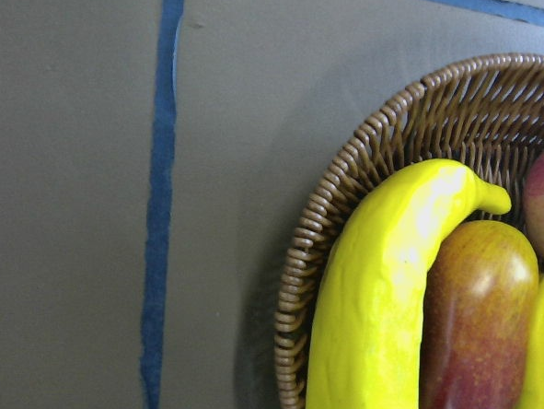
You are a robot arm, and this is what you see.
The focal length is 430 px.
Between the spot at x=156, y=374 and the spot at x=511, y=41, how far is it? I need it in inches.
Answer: 10.0 inches
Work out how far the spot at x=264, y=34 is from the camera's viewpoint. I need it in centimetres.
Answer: 19.7 centimetres
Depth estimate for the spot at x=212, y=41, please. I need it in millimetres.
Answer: 191 millimetres
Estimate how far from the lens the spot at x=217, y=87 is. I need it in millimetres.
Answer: 193 millimetres
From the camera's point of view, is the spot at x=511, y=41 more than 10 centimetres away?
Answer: Yes
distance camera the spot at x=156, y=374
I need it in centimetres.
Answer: 19.3 centimetres
